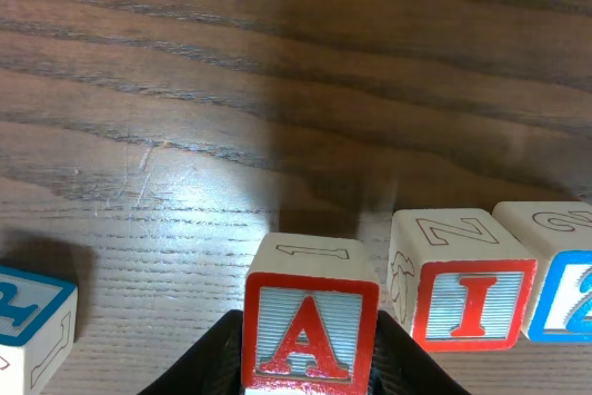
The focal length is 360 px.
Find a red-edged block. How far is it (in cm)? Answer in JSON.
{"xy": [480, 273], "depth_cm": 8.8}
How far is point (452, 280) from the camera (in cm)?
8.9
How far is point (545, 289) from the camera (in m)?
0.091
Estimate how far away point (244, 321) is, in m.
0.081
